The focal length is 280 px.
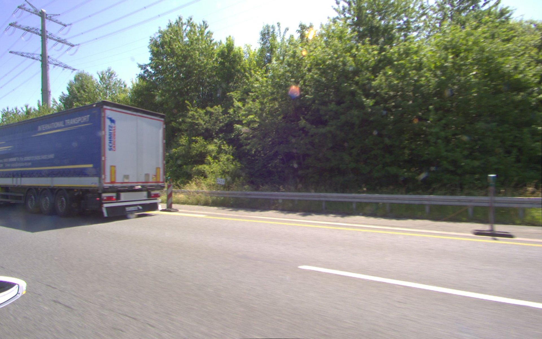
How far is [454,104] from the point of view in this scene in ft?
46.6

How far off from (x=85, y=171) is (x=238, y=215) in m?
5.70

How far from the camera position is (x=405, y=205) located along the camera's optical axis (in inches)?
436

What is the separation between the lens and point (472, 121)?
13.5 metres

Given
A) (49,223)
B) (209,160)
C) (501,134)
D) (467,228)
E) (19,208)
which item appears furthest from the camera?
(209,160)

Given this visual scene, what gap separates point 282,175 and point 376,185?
5.82m

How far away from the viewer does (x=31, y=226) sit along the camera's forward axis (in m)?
8.78

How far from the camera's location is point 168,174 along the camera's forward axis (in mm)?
11146

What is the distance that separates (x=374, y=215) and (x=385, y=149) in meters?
4.96

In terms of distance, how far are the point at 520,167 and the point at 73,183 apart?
62.5 feet

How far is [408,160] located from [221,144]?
12.1 m

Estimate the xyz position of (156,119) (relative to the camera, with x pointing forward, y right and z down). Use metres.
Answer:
(10.72, -4.45, -2.04)

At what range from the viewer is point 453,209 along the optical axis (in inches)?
393

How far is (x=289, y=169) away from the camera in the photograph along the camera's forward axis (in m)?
17.3

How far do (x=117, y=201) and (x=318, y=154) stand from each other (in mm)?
10008

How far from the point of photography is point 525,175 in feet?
34.8

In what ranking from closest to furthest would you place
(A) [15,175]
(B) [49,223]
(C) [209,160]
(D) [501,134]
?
(B) [49,223] < (D) [501,134] < (A) [15,175] < (C) [209,160]

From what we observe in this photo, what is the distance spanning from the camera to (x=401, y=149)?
13256mm

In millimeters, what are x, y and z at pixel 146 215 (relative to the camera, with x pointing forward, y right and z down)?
(11281, -5080, 1583)

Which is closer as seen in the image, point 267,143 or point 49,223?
point 49,223

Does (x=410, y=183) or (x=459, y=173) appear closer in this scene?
(x=459, y=173)

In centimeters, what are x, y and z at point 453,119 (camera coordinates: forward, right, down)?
(1178, 773, -224)

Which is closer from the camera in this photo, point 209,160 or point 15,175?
point 15,175
